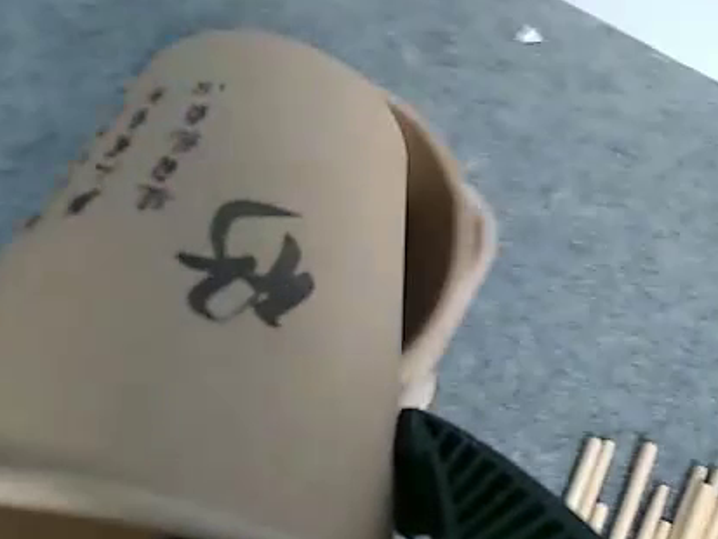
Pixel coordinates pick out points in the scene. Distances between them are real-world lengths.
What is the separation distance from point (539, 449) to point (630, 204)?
12.8cm

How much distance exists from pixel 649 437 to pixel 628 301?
62 mm

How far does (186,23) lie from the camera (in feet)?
1.29

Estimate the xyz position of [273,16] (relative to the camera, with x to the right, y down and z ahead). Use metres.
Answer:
(-0.041, -0.125, 0.396)

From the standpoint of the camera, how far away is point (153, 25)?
0.39m

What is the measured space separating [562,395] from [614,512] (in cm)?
5.3

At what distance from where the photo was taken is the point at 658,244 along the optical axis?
14.25 inches

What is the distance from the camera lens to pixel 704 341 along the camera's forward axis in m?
0.35

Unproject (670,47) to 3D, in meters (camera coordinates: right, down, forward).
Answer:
(0.163, -0.117, 0.397)

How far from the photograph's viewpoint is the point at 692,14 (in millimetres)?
375

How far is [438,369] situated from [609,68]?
0.18m

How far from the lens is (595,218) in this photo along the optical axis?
36.6cm

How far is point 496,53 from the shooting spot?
39.5cm

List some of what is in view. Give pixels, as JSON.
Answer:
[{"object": "held paper cup", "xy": [204, 324]}]

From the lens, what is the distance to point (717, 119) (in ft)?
1.27
